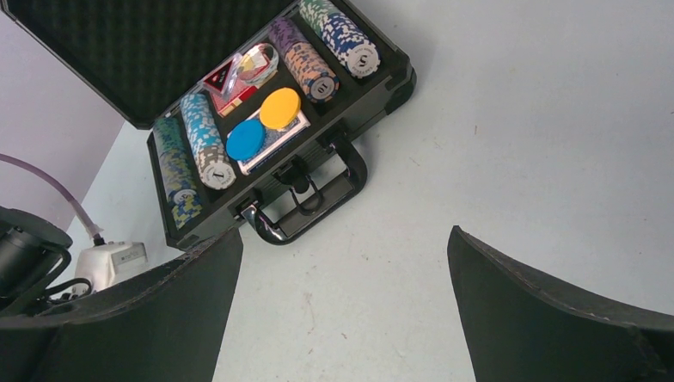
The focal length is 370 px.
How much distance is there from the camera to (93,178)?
67.2 cm

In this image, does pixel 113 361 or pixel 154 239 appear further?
pixel 154 239

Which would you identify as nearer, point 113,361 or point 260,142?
point 113,361

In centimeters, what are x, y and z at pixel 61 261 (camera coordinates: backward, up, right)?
(-32.7, -6.1, -24.1)

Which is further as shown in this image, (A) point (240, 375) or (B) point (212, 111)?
(B) point (212, 111)

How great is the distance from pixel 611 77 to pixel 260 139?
1.121 feet

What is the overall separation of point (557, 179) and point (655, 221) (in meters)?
0.07

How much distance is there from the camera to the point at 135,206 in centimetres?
57.0

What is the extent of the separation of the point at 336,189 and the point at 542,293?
1.006 feet

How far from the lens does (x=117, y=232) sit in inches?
22.20

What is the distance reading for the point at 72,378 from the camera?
0.06 metres

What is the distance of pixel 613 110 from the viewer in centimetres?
31.0

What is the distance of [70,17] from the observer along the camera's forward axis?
0.46 meters

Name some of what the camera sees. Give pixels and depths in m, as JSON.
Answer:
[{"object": "card deck", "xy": [276, 143], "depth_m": 0.398}, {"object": "briefcase", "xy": [108, 50], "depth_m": 0.486}, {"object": "orange disc", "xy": [279, 109], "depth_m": 0.408}]

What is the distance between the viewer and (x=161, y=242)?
0.51 m

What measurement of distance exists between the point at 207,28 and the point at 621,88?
47.8 centimetres

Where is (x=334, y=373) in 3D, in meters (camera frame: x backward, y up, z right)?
(-0.328, -0.164, -0.002)

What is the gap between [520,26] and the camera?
1.272ft
